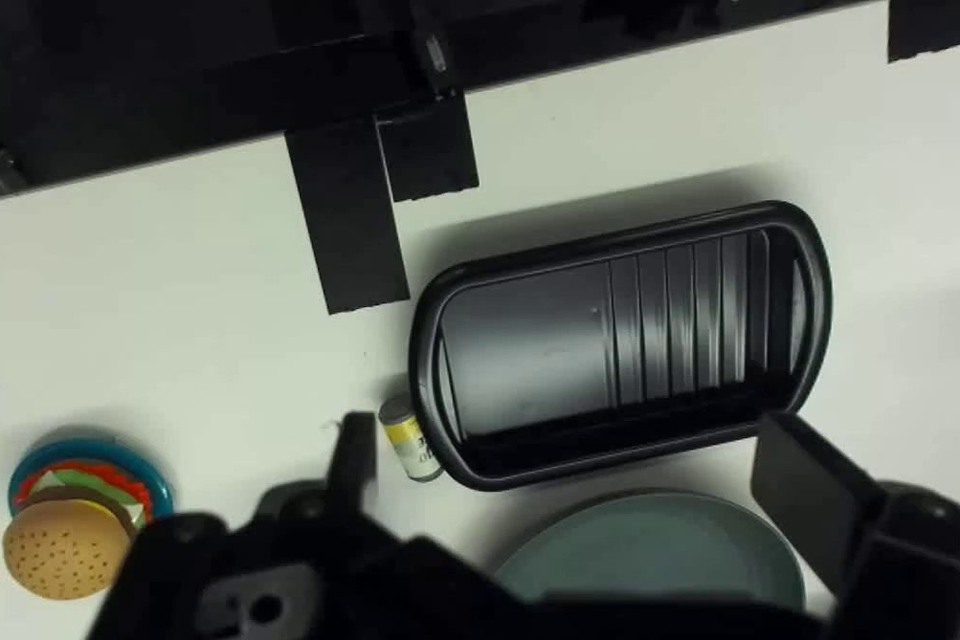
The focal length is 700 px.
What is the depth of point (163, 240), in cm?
39.6
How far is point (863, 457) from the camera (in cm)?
50.8
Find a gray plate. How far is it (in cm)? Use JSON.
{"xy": [657, 541], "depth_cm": 51.2}
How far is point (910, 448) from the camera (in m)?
0.509
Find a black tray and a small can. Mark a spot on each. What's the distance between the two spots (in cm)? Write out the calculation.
Black tray: pixel (610, 347), depth: about 44.5 cm
Small can: pixel (397, 417), depth: about 42.4 cm
Offset in the image plane: about 14.0 cm
Depth offset = 44.5 - 42.4 = 2.1 cm
Straight-line distance = sqrt(offset in the image plane^2 + depth offset^2) = sqrt(14.0^2 + 2.1^2) = 14.2 cm
